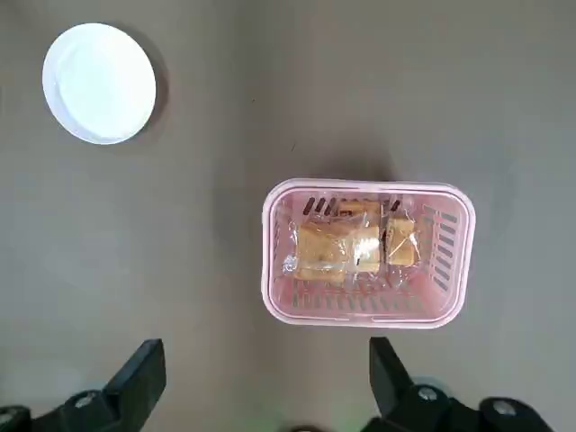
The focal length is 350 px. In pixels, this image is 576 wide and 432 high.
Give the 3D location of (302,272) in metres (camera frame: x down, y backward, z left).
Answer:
(0.078, -0.499, -0.020)

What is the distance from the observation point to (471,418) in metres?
0.094

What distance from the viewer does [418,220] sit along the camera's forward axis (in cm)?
53.6

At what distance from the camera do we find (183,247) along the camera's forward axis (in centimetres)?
62.3

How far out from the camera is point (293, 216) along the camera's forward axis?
0.583 m

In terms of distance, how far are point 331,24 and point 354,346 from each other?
1.835 feet

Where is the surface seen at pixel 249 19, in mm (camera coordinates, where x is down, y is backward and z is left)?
(-313, -547, 62)

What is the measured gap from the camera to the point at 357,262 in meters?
0.495

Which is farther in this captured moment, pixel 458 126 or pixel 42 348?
pixel 42 348

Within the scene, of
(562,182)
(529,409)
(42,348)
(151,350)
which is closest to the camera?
(529,409)

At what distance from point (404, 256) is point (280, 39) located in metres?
0.394

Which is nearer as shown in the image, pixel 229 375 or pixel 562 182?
pixel 562 182

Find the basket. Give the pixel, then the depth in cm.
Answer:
(368,253), 49.9 cm

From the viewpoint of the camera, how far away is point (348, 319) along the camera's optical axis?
1.572ft

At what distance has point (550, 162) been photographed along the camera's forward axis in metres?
0.576

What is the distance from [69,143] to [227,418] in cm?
59.2

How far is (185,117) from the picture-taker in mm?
580

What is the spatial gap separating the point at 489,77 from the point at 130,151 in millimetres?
604
